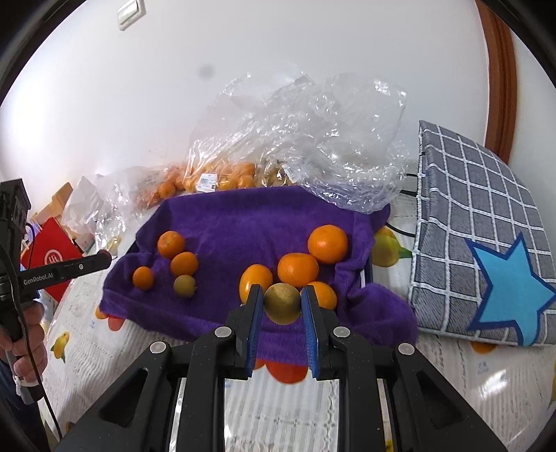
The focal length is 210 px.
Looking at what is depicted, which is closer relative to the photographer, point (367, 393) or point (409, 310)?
point (367, 393)

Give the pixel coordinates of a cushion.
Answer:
(468, 226)

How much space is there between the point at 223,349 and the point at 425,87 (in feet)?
1.651

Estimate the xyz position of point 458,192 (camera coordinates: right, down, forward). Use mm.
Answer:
(231, -58, 207)

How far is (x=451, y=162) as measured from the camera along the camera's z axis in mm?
224

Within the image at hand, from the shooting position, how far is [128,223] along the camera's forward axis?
0.352 metres

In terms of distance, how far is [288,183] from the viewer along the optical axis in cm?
32.7

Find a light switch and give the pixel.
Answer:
(130,9)

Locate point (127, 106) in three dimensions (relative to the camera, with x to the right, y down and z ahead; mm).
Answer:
(-420, -351, 383)

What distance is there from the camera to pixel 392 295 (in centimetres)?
15.3

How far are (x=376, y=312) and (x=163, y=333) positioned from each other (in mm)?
220

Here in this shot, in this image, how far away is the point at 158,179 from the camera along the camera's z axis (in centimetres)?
40.4

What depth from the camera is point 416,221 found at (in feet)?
0.815

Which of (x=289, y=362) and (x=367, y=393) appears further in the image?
(x=289, y=362)

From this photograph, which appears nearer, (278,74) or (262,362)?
(262,362)

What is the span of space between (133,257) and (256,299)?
0.264m

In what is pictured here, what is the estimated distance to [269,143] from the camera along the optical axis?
35.0 centimetres

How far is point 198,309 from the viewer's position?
0.213 meters

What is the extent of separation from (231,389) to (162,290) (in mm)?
156
